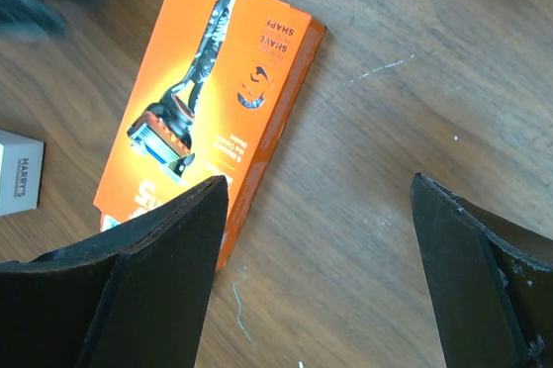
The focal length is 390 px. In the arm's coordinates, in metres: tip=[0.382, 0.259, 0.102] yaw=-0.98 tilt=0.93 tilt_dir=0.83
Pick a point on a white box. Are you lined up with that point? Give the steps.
White box: at (20, 154)
Going straight down, the gripper lands at: (364, 169)
Offset right in the image ≈ -0.269 m
Offset up in the image ≈ 0.005 m
Image right, in the arm's axes = (cos(yaw), sin(yaw)) = (cos(-0.98), sin(-0.98)) = (0.557, -0.830)
Image up, in the arm's axes = (-sin(yaw), cos(yaw)) = (0.830, 0.557)
Move = offset right * image right + offset up * image up = -0.269 * (0.557, -0.830) + 0.005 * (0.830, 0.557) = (-0.146, 0.226) m
Goal = tip + move = (0.382, 0.259) + (-0.146, 0.226) = (0.236, 0.485) m
Length of the move = sqrt((-0.146)^2 + 0.226^2) = 0.269 m
Lined up (within 0.02 m)? 0.269 >= 0.02, so no
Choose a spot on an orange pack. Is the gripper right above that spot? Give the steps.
Orange pack: at (229, 55)
Going straight down, the gripper lands at: (364, 169)
Offset right in the image ≈ -0.077 m
Offset up in the image ≈ 0.067 m
Image right, in the arm's axes = (cos(yaw), sin(yaw)) = (cos(-0.98), sin(-0.98)) = (0.557, -0.830)
Image up, in the arm's axes = (-sin(yaw), cos(yaw)) = (0.830, 0.557)
Move = offset right * image right + offset up * image up = -0.077 * (0.557, -0.830) + 0.067 * (0.830, 0.557) = (0.013, 0.101) m
Goal = tip + move = (0.382, 0.259) + (0.013, 0.101) = (0.395, 0.360) m
Length of the move = sqrt(0.013^2 + 0.101^2) = 0.102 m
Lined up (within 0.02 m)? 0.102 >= 0.02, so no
